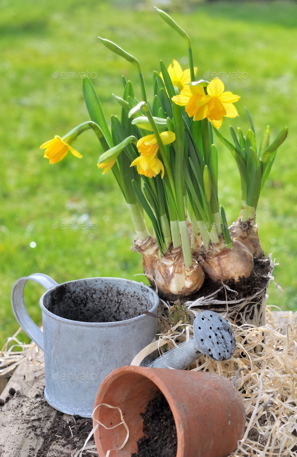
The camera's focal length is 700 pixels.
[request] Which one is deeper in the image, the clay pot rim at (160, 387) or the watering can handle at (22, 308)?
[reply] the watering can handle
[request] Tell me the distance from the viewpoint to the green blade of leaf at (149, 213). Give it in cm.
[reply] 67.0 cm
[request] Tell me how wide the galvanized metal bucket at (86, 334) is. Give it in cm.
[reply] 12.4 cm
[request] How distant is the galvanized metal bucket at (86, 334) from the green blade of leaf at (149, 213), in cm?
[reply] 14.1 cm
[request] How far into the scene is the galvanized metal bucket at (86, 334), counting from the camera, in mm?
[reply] 591 mm
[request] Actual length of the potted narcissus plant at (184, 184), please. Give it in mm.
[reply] 293 mm
